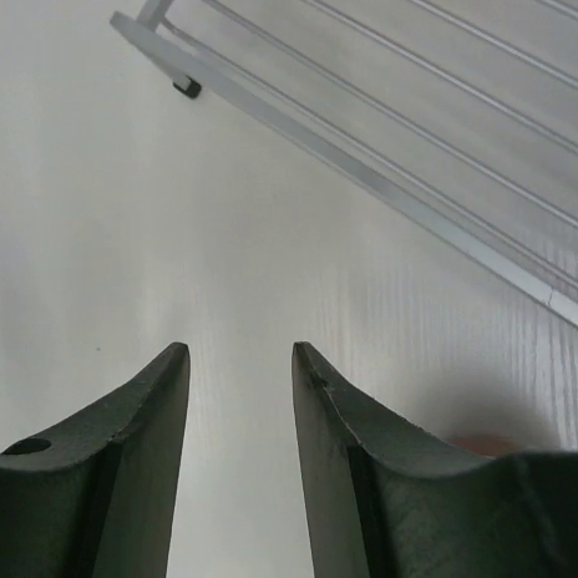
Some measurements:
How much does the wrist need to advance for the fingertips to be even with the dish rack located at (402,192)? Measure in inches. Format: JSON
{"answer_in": 2.5}

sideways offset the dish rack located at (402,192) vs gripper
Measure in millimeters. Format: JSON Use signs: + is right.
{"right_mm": 61}

